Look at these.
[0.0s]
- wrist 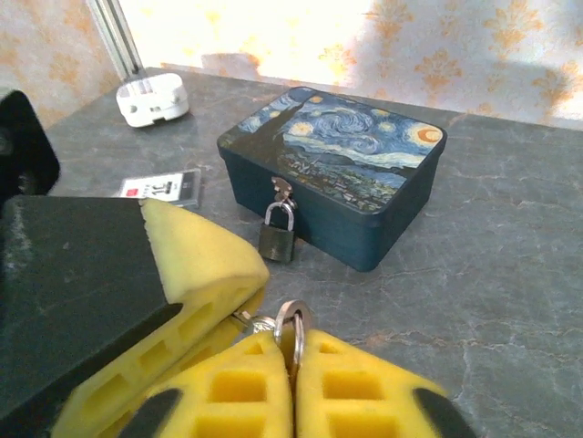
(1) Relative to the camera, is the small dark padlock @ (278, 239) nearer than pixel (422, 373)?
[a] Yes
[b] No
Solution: b
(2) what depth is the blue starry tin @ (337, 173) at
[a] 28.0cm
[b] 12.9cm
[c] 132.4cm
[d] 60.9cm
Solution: a
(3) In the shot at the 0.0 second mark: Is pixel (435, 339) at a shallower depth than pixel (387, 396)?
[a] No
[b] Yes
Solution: a
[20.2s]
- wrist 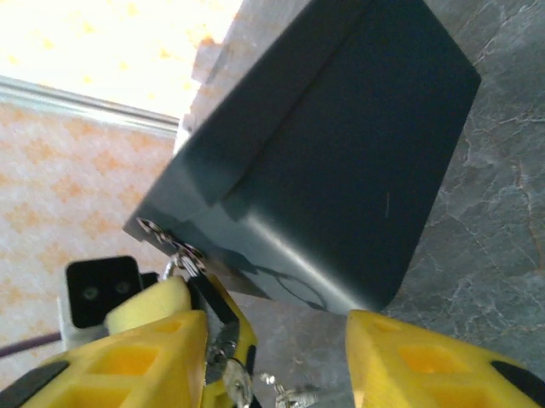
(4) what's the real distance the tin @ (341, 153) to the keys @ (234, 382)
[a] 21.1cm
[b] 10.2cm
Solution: b
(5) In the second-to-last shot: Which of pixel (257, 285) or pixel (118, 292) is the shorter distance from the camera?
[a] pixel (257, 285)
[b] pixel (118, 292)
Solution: b
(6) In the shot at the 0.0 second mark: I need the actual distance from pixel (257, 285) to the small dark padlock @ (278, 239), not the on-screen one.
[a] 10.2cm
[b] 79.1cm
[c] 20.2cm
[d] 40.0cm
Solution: c
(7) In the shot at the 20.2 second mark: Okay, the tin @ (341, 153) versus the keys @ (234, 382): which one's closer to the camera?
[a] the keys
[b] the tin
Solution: b
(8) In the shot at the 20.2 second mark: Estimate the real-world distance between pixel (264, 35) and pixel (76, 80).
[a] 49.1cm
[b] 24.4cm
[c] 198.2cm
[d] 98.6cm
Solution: a
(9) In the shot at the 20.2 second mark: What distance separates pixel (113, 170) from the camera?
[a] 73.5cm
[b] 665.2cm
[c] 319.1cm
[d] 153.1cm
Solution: a
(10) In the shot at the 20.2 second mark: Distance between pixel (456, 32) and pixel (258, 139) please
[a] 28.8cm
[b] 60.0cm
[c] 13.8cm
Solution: c
